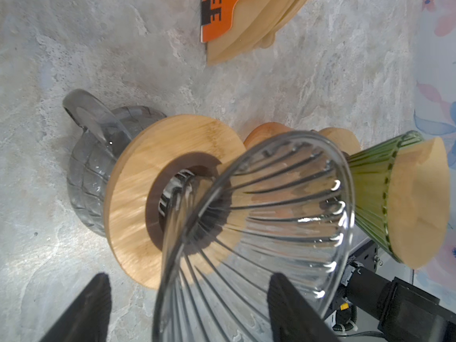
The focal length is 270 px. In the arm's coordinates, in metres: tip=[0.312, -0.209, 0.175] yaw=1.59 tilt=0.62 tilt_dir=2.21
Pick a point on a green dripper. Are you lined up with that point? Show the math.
Green dripper: at (373, 199)
Going straight down, the gripper lands at: (136, 223)
Offset right in the picture: about 0.160 m
Offset up in the picture: about -0.004 m
Picture right, in the arm's axes = (cos(yaw), sin(yaw)) = (cos(1.59), sin(1.59)) = (-0.019, 1.000)
Picture up, in the arm's axes = (-sin(yaw), cos(yaw)) = (-1.000, -0.019)
Move = offset right * picture right + offset up * picture up = 0.160 * (-0.019, 1.000) + (-0.004) * (-1.000, -0.019) = (0.001, 0.160) m
Target = tip + move = (0.312, -0.209) + (0.001, 0.160) = (0.313, -0.049) m
Length of the move = sqrt(0.001^2 + 0.160^2) = 0.160 m
Lined up (within 0.02 m)? 0.160 >= 0.02, so no
